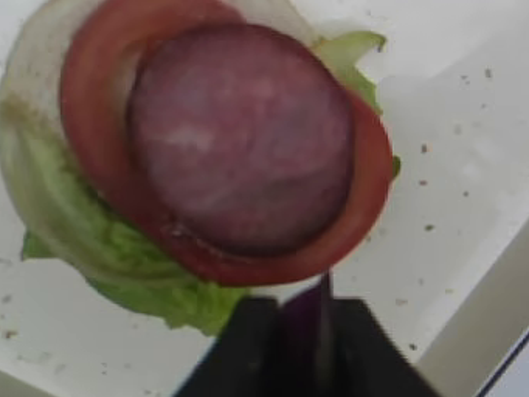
Question: Looking at the meat patty seen at (239,121), how wide is it? Give it in millimeters.
Answer: 54 millimetres

